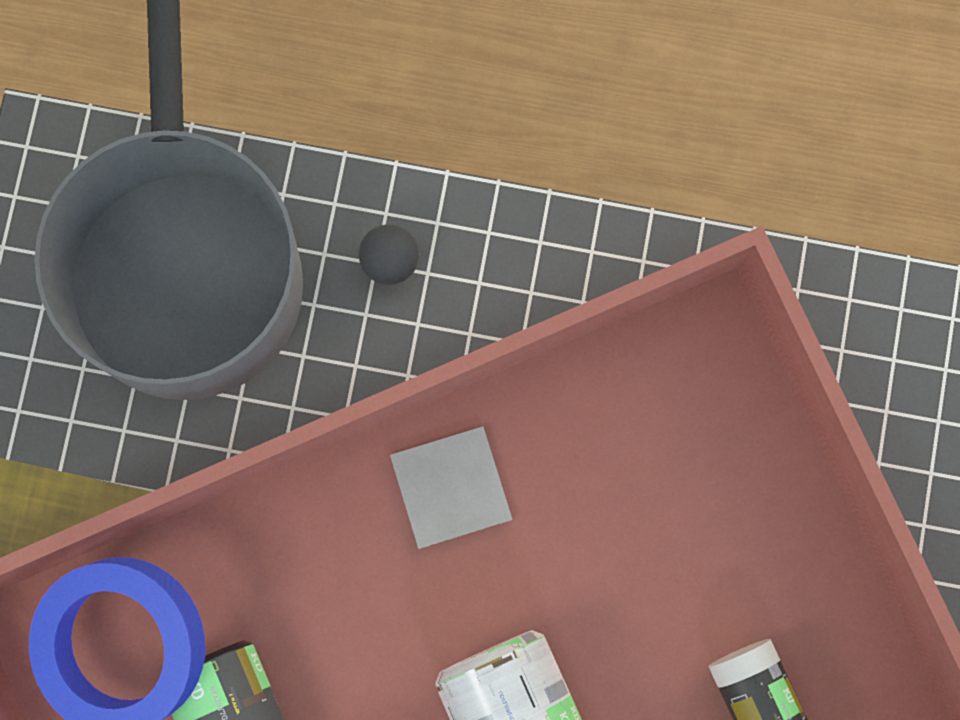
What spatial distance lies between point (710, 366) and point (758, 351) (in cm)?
3.6

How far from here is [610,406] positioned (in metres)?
1.164

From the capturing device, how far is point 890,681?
113.8 cm

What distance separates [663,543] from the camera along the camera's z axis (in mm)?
1150

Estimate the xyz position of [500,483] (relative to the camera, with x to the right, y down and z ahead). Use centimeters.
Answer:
(1.4, 8.6, 114.8)

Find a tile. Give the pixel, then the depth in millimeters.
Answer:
[451, 487], 1146 millimeters

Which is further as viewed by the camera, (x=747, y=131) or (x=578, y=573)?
(x=747, y=131)

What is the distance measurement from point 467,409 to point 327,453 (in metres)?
0.103

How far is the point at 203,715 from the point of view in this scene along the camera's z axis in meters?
1.060

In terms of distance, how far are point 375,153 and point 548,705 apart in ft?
3.396

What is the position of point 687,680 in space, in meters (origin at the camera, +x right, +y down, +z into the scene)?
(0.143, 0.221, 1.135)

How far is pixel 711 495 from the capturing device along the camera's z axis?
115.6cm

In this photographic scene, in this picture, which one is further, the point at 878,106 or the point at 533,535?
the point at 878,106

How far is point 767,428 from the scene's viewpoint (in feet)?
3.820

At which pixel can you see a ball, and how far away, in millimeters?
[388,254], 1138 millimeters

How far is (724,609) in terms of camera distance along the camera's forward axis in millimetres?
1143

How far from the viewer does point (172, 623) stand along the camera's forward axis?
103.8 centimetres

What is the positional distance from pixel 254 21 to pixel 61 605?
1.093 metres
